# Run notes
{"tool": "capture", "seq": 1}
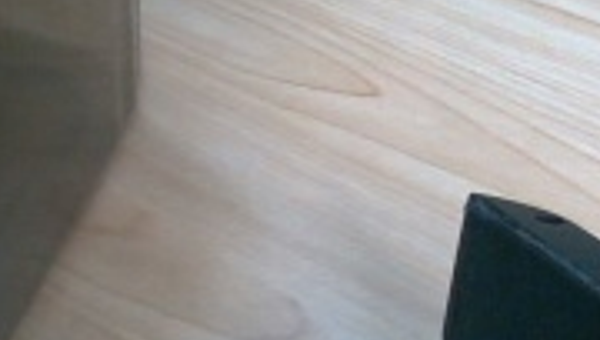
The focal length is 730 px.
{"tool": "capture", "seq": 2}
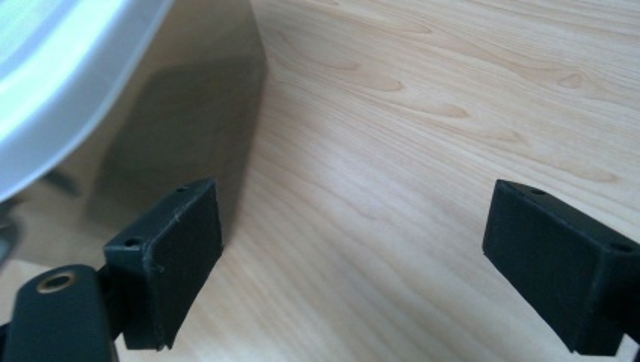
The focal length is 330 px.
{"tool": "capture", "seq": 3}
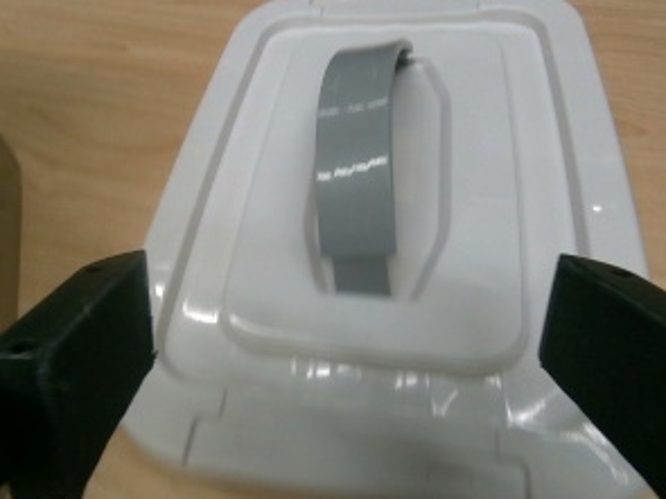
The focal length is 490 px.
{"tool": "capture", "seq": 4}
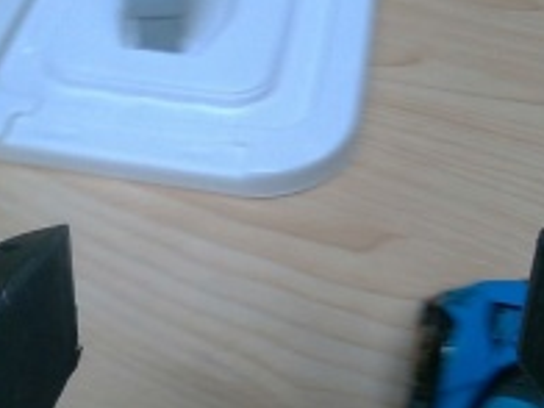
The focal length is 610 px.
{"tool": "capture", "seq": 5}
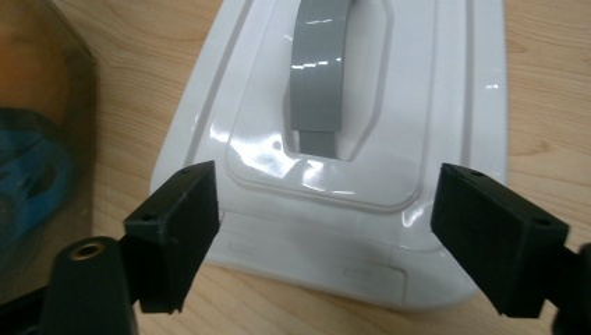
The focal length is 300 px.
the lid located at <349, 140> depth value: 6 inches
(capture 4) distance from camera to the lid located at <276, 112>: 9 inches
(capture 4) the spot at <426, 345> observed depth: 7 inches
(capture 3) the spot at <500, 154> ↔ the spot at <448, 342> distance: 3 inches
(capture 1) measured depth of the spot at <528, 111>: 7 inches
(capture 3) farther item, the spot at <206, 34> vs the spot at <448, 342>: The spot at <206, 34>
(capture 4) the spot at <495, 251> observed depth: 9 inches
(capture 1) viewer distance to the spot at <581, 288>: 3 inches
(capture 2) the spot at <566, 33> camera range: 9 inches
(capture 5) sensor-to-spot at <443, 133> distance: 6 inches
